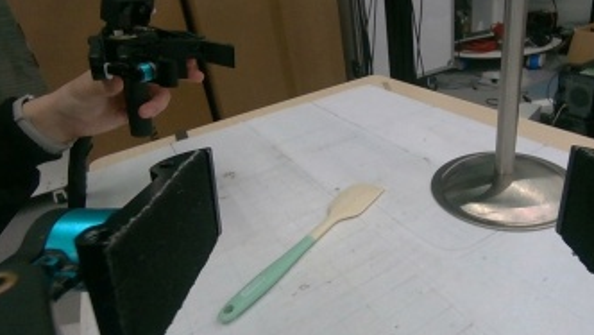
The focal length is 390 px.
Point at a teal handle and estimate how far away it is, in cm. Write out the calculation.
Position in the image: (262, 283)
Opposite edges: (220, 321), (312, 238)
Size in the image = √((312 - 220)² + (321 - 238)²) = 124 px
Actual size ≈ 10.5 cm
Depth = focal length × actual size / size in the image = 390 × 10.5 / 124 = 33.0 cm
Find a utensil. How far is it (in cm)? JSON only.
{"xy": [356, 199], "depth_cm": 41.6}
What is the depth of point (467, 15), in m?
3.296
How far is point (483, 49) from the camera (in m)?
3.131
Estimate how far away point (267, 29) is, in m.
1.880
